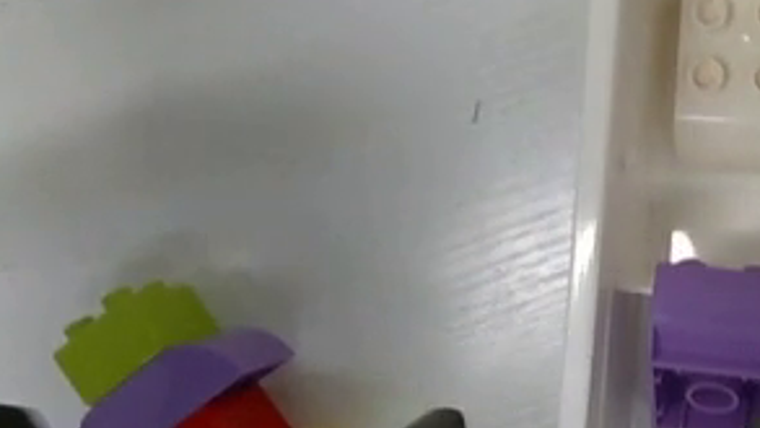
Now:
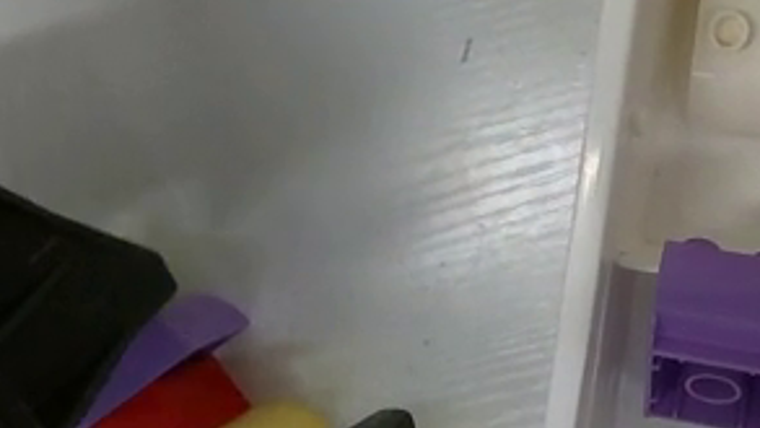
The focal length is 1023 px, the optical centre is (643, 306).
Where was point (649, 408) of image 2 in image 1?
[657, 422]
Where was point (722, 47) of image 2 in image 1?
[700, 90]
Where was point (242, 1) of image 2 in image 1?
[276, 83]
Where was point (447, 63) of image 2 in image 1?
[459, 125]
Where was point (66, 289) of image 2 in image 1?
moved
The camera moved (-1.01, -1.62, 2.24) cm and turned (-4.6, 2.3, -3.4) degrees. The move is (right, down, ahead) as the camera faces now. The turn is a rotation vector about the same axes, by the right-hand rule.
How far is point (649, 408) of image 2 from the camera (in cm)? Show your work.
Match in image 1: (657, 422)
Lens distortion: small
Corrected for the turn = (657, 422) rotated by (4.6, -2.3, 3.4) degrees = (612, 339)
Disparity in y = 339 - 408 = -69 px
Pixels from centre = 339 - 306 = 33 px
Depth = (focal length * move down - pixels from centre * move ahead) / disparity = (1023 * (-1.62) - 33 * 2.24) / (-69) = (-1657.26 - 73.92) / (-69) = -1731.18 / (-69) = 25.1 cm
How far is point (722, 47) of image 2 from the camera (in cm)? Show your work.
Match in image 1: (700, 90)
Lens distortion: small
Corrected for the turn = (700, 90) rotated by (4.6, -2.3, 3.4) degrees = (675, 6)
Disparity in x = 675 - 722 = -47 px
Pixels from centre = 675 - 643 = 32 px
Depth = (focal length * move right - pixels from centre * move ahead) / disparity = (1023 * (-1.01) - 32 * 2.24) / (-47) = (-1033.23 - 71.68) / (-47) = -1104.91 / (-47) = 23.5 cm
